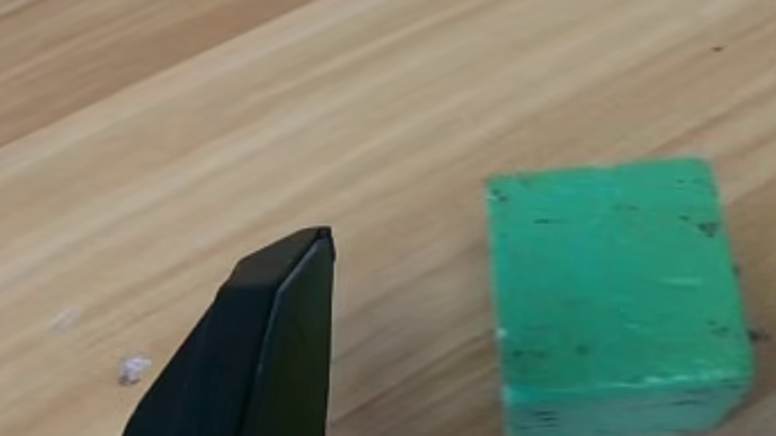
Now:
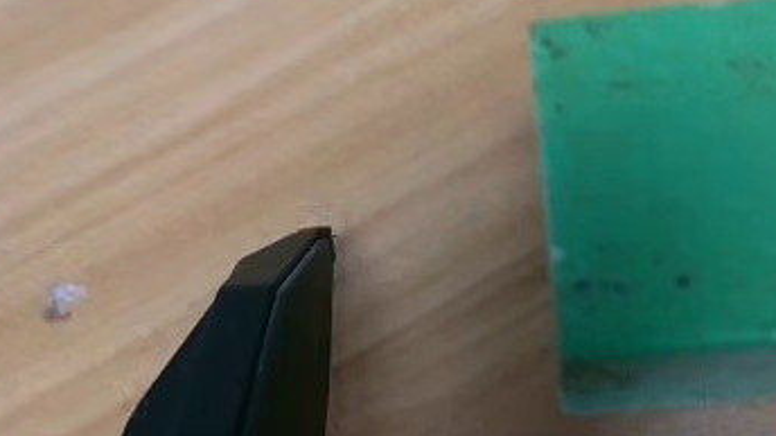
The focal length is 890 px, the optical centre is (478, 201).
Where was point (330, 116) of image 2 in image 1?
[335, 229]
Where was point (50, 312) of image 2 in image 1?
[123, 379]
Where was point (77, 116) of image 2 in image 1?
[141, 227]
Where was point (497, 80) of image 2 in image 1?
[460, 203]
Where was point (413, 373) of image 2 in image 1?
[399, 421]
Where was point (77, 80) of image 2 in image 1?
[140, 199]
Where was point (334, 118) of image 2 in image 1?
[339, 231]
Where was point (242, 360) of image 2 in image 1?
on the gripper
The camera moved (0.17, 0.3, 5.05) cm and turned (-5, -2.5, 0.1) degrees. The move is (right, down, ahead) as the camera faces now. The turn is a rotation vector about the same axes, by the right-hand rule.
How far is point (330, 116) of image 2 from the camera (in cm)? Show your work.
In image 1: (335, 229)
Lens distortion: small
Corrected for the turn = (335, 229) rotated by (5, 2.5, -0.1) degrees = (374, 152)
Shift in x = 374 - 330 = 44 px
Pixels from centre = 374 - 478 = -104 px
Depth = (focal length * move right - pixels from centre * move ahead) / shift = (890 * 0.17 - (-104) * 5.05) / 44 = (151.3 - (-525.2)) / 44 = 676.5 / 44 = 15.4 cm
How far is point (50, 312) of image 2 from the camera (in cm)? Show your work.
In image 1: (123, 379)
Lens distortion: small
Corrected for the turn = (123, 379) rotated by (5, 2.5, -0.1) degrees = (172, 298)
Shift in x = 172 - 50 = 122 px
Pixels from centre = 172 - 478 = -306 px
Depth = (focal length * move right - pixels from centre * move ahead) / shift = (890 * 0.17 - (-306) * 5.05) / 122 = (151.3 - (-1545.3)) / 122 = 1696.6 / 122 = 13.9 cm
